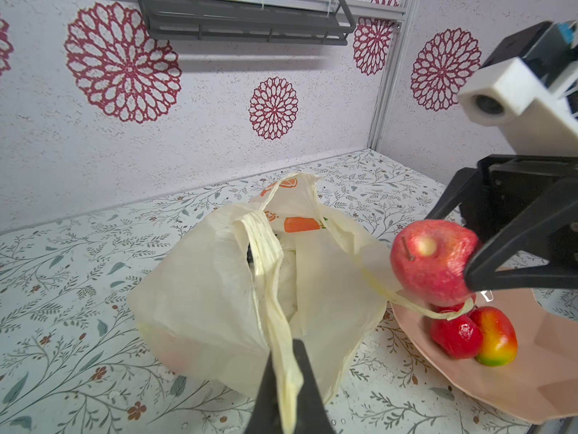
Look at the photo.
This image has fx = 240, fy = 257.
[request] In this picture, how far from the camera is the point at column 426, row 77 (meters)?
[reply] ~0.789 m
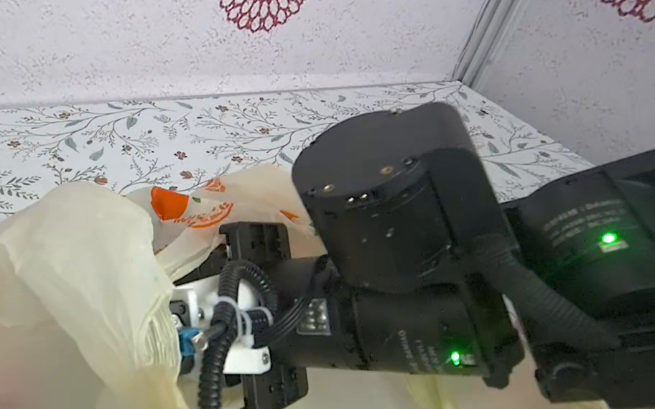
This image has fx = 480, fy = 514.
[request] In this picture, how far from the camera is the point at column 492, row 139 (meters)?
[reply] ~0.884 m
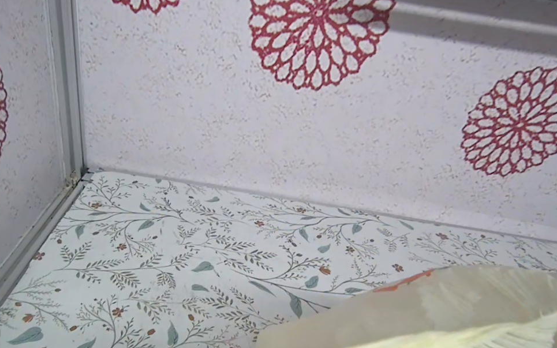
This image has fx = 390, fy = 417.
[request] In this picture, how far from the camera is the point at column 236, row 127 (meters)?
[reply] ~0.676 m
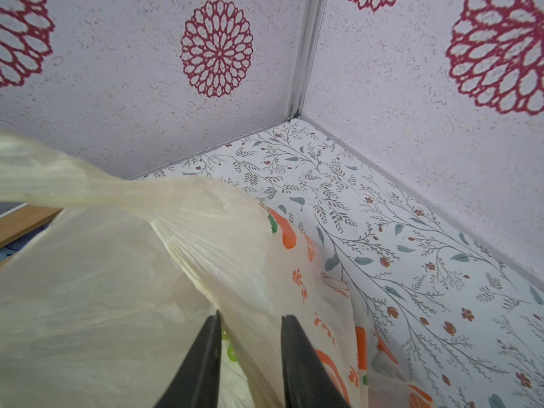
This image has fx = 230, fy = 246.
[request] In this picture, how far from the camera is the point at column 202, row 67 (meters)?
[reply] ~0.451 m
